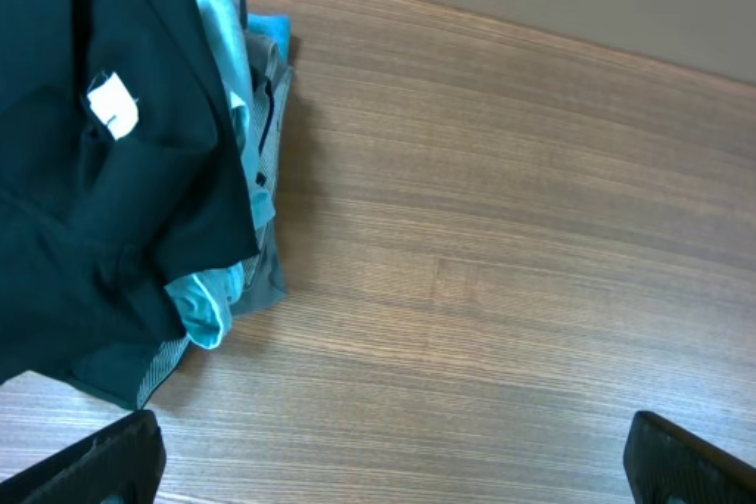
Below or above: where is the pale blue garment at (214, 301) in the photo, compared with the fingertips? The pale blue garment at (214, 301) appears above the fingertips in the photo.
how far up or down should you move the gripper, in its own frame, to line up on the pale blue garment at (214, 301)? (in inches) The TCP, moving up or down in gripper coordinates to center on the pale blue garment at (214, 301), needs to go 3.3 inches down.
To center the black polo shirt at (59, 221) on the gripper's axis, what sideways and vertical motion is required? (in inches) Aligning the claw with the black polo shirt at (59, 221) in the end effector's frame takes 7.5 inches left and 0.9 inches down.
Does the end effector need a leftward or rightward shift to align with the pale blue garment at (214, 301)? Left, I think.
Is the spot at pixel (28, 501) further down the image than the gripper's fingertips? Yes.
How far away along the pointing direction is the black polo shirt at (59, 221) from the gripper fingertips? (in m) Around 0.178 meters forward.
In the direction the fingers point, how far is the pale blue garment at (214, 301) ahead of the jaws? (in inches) Estimated 7.8 inches.
